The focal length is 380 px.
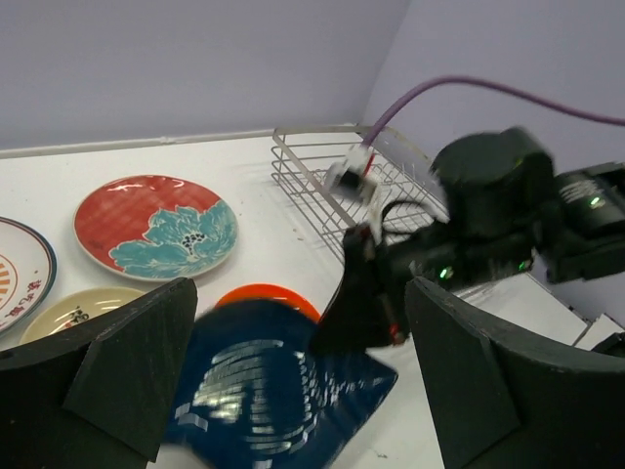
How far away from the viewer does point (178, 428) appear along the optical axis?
0.926 ft

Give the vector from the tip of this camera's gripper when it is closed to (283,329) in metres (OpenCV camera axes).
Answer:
(-0.022, 0.064, 0.191)

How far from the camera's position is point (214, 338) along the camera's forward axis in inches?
12.66

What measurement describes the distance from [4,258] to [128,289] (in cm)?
14.3

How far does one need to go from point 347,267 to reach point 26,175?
52.5 centimetres

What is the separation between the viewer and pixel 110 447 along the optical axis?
0.294 ft

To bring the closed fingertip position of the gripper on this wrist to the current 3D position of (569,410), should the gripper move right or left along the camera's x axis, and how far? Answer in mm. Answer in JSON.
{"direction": "right", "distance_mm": 43}

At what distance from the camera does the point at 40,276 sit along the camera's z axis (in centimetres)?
43.1

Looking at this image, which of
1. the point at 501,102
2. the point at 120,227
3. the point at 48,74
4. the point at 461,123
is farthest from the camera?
the point at 461,123

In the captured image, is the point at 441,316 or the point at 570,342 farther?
the point at 570,342

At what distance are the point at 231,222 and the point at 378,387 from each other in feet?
1.135

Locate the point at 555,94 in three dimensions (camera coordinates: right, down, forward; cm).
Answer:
(45.2, -27.4, 71.1)

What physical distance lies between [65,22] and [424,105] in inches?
28.66

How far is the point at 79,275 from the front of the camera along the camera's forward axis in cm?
46.1

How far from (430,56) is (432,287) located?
90.4 cm

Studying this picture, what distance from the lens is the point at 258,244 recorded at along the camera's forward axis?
23.48 inches

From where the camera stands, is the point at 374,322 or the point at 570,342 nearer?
the point at 374,322

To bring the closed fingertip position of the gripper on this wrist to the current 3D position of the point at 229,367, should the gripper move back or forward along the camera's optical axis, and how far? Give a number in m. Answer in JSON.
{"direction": "forward", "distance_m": 0.161}

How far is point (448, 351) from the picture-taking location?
0.103 metres

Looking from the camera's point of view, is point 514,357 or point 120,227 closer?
point 514,357

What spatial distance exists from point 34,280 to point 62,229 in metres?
0.100

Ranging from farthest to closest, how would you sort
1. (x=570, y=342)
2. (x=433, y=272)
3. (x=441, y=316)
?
(x=570, y=342) > (x=433, y=272) > (x=441, y=316)

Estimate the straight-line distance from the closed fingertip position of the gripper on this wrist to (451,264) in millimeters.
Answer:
185

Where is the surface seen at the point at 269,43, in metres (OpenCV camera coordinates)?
(-0.092, -0.391, 0.755)

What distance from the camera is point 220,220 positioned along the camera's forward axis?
0.584 metres

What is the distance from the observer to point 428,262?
0.978ft

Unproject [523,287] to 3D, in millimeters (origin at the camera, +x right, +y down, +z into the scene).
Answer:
(403, 92, 732)
